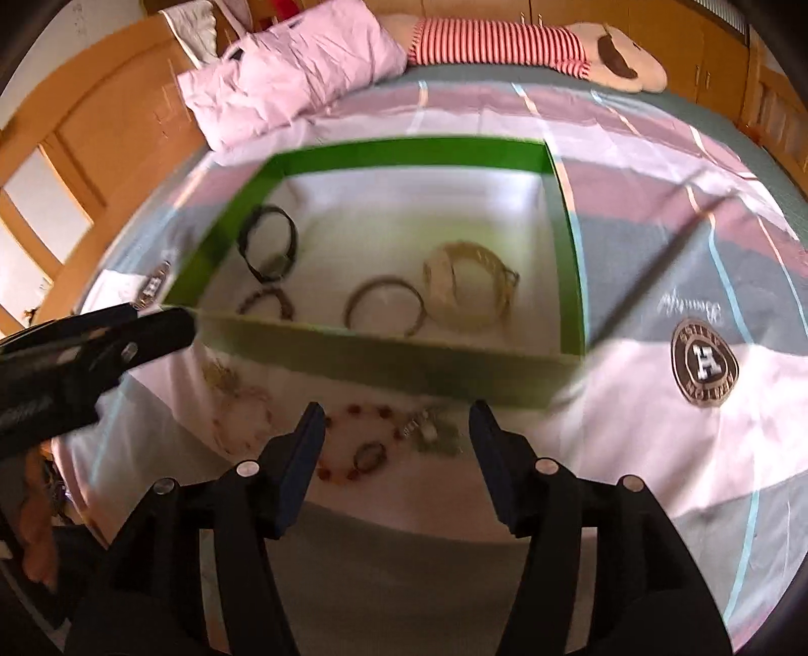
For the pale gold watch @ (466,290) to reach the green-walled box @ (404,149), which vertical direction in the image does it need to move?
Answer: Up
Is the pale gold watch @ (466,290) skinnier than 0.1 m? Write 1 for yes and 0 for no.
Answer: 1
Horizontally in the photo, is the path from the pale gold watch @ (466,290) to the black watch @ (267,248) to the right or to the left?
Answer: Left
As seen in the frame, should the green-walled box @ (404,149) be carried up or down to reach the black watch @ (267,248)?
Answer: Down
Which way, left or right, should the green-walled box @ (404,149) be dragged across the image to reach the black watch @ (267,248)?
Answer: Left
